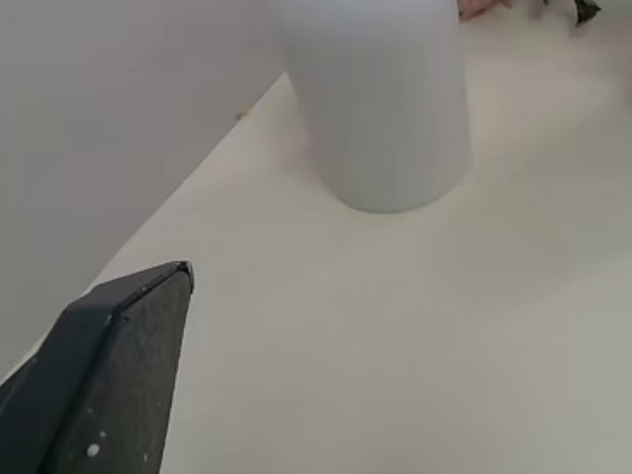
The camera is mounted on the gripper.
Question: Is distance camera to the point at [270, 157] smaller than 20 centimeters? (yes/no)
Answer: no

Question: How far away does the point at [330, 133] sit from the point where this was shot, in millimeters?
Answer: roughly 288 millimeters

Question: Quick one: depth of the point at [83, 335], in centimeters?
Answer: roughly 7.3 centimeters

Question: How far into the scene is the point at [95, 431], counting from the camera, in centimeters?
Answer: roughly 6.7 centimeters

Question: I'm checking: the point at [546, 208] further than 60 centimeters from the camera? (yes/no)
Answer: no

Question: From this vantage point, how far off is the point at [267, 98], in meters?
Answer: roughly 0.392 meters

